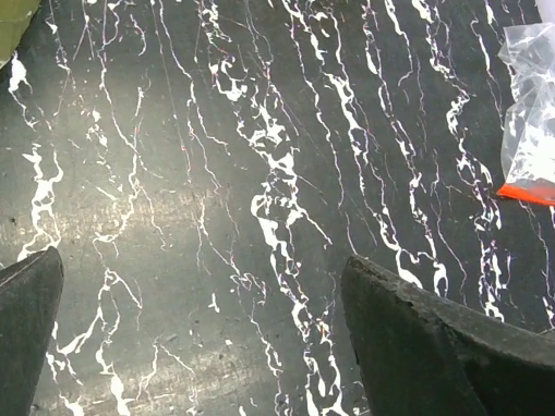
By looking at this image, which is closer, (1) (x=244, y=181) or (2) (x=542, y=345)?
(2) (x=542, y=345)

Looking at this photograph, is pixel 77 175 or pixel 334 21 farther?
pixel 334 21

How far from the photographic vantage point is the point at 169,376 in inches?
14.21

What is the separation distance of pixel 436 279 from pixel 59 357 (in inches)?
15.00

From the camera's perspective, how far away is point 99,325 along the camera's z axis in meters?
0.341

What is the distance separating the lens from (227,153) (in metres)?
0.426

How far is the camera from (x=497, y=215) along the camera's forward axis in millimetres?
594

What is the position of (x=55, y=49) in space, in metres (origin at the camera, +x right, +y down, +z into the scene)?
(-0.182, -0.131, 0.362)

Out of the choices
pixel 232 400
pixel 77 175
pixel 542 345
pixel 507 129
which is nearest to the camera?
pixel 542 345

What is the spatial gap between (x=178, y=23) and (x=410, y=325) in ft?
1.302

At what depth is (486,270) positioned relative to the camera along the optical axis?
566 mm

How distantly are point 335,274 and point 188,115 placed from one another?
20.2cm

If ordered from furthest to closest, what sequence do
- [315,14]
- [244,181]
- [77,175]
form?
[315,14] > [244,181] > [77,175]

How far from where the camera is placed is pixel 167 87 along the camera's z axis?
1.338 ft

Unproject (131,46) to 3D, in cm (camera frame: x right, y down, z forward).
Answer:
(-12.8, -14.2, 39.8)

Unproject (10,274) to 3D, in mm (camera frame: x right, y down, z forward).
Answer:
(-67, 17, 111)

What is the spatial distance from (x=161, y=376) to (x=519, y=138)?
532 mm

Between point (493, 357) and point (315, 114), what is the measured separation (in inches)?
16.79

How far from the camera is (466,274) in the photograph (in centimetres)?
54.8

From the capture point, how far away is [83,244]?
0.346 m

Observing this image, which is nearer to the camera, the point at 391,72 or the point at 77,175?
the point at 77,175

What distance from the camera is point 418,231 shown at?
525mm

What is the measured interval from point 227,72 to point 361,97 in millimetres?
159
